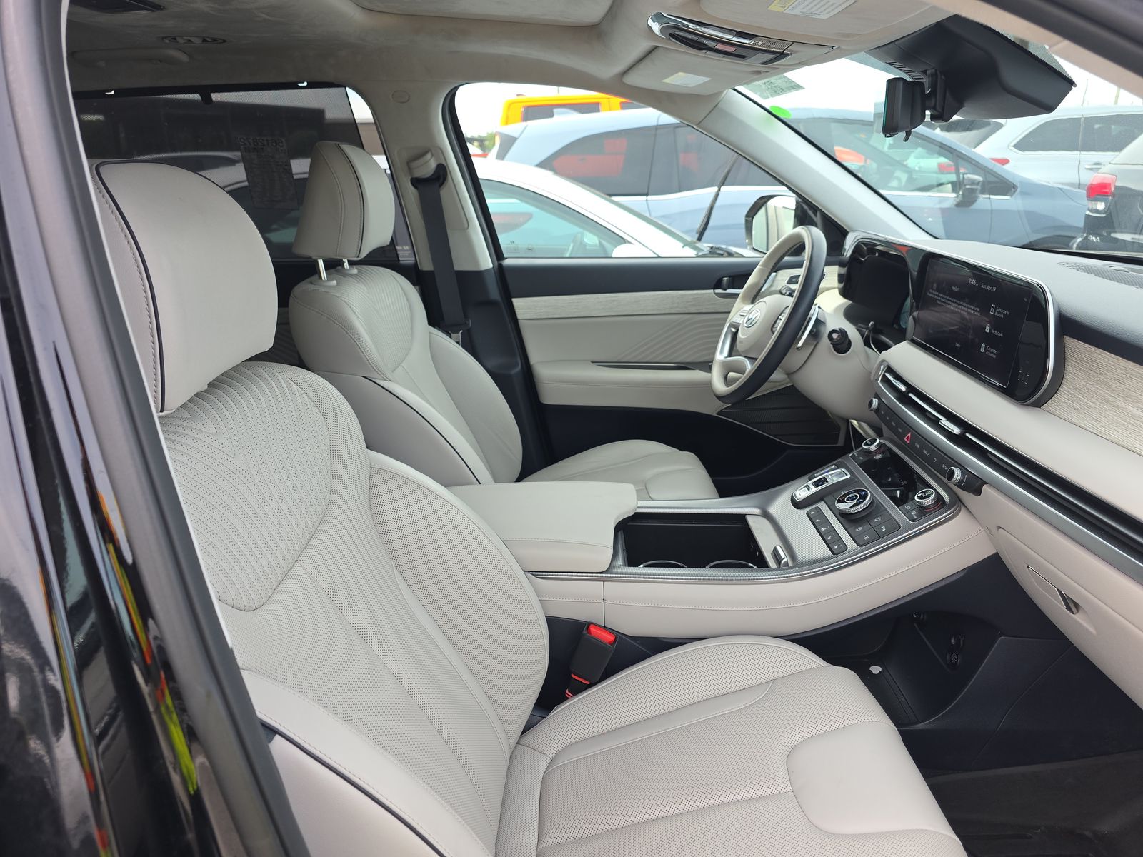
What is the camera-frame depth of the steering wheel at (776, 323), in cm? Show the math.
Edges: (810, 226), (726, 404)
Real span across the line of sight ≈ 38.0 cm
Apparent span = √((810 - 726)² + (404 - 226)²) = 197 px
Focal length ≈ 760 px
Distance = focal length · real span / apparent span = 760 · 38.0 / 197 = 146.6 cm
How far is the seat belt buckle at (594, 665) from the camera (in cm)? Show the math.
Edges: (600, 625), (569, 698)
Real span across the line of sight ≈ 11.0 cm
Apparent span = √((600 - 569)² + (698 - 625)²) = 79 px
Distance = focal length · real span / apparent span = 760 · 11.0 / 79 = 105.8 cm
